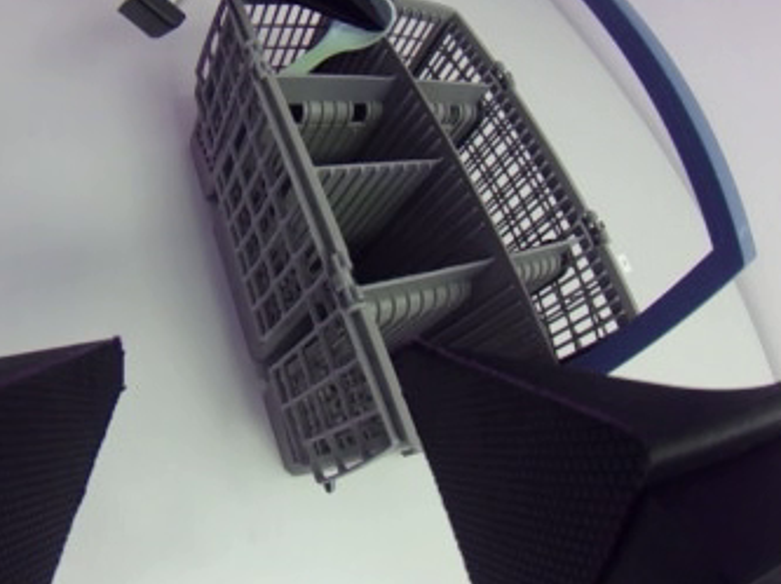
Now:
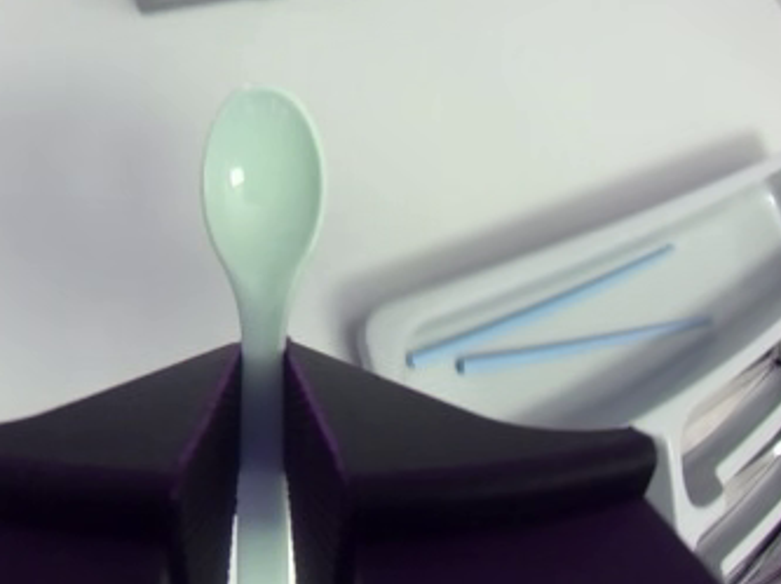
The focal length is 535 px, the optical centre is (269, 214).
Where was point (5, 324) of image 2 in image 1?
out of view
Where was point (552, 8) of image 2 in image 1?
hidden
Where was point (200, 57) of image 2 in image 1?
[348, 517]
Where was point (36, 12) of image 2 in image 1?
[154, 446]
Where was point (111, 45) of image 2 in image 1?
[256, 504]
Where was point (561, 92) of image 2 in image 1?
hidden
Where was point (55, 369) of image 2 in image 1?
out of view
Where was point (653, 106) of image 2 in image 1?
hidden
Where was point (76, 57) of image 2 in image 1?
[218, 517]
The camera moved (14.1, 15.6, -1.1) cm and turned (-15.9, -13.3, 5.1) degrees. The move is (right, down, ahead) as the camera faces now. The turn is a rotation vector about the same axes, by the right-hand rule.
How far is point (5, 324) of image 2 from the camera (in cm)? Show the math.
Same point in image 1: out of view, so can't triangulate
Depth ≈ 21.6 cm
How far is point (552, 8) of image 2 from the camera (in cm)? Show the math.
Same point in image 1: hidden, so can't triangulate
Depth ≈ 28.8 cm
